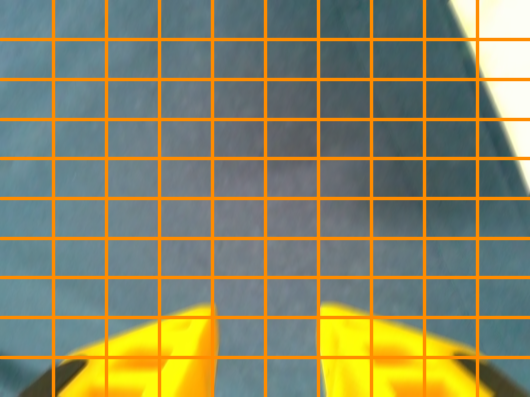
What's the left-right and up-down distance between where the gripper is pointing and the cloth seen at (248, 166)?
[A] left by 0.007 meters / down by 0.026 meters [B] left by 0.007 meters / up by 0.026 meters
[B] left by 0.007 meters / up by 0.026 meters
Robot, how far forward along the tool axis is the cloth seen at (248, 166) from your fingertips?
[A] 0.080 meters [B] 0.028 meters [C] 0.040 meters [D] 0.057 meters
[D] 0.057 meters
